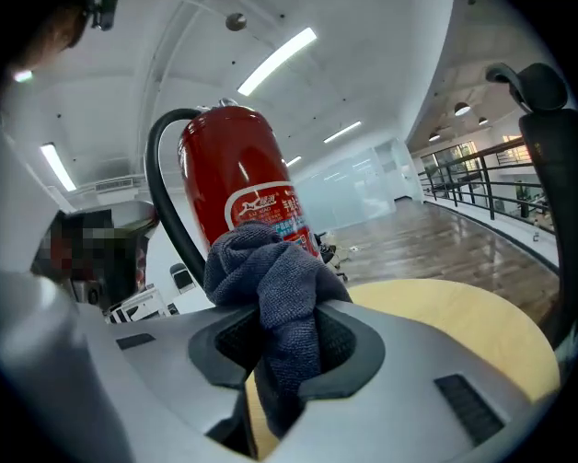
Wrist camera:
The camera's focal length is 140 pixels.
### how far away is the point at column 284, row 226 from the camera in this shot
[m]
0.13 metres.

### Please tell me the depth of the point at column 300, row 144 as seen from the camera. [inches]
188 inches.

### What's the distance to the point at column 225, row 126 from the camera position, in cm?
10 centimetres.

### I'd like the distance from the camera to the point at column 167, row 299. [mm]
2679 millimetres.

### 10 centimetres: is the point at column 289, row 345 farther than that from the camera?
No.

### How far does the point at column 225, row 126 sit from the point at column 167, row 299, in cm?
441 centimetres.

